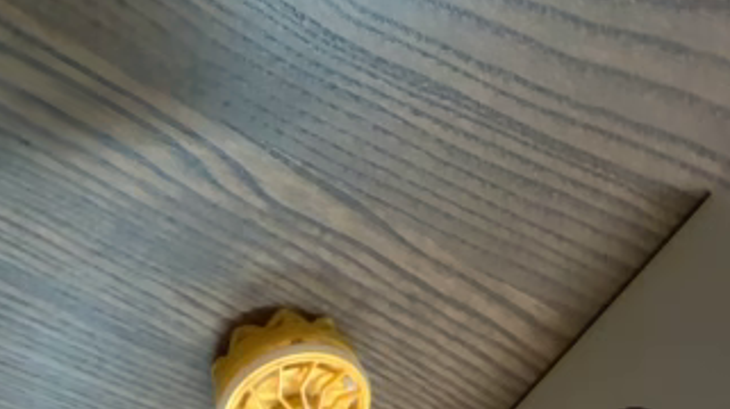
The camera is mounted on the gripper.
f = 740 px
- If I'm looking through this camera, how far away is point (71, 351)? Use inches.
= 9.2
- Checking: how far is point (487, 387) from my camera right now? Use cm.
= 30.1
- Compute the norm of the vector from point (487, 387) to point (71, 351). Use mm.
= 159
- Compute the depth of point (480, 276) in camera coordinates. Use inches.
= 10.8
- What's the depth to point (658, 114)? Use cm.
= 26.8
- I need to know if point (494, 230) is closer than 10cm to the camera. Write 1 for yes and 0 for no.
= 0
